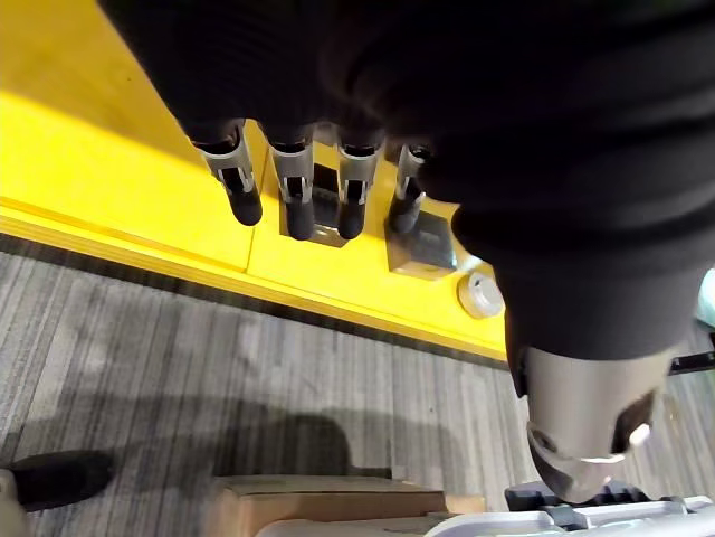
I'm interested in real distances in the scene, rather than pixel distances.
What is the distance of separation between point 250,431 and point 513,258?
1.952 ft

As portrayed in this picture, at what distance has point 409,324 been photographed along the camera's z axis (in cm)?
52.5

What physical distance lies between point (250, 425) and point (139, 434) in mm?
155

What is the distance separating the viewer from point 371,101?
0.205ft

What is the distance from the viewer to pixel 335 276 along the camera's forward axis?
0.481m

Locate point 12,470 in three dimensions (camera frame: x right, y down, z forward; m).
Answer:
(-0.436, 0.233, 0.407)

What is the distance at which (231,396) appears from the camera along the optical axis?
0.561 metres

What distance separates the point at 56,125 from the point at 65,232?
0.120 m

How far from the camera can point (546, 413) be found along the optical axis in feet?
0.295

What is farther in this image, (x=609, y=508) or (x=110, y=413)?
(x=110, y=413)

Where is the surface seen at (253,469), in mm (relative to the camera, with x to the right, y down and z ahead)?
(-181, 301, 542)

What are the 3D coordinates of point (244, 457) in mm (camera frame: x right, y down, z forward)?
(-195, 281, 541)

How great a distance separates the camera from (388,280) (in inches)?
20.73

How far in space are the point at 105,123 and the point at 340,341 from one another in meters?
0.501

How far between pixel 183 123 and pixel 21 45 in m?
0.500

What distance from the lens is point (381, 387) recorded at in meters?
0.709

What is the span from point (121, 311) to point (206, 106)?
56.7 cm

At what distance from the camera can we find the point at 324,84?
0.068 metres

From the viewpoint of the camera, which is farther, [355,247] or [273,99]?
[355,247]

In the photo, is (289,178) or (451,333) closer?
(289,178)

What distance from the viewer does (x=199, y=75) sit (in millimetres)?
69

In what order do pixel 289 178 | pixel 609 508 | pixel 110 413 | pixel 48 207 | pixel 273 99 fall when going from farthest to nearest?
pixel 110 413, pixel 48 207, pixel 609 508, pixel 289 178, pixel 273 99

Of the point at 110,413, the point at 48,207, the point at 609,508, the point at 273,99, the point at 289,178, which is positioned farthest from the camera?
the point at 110,413
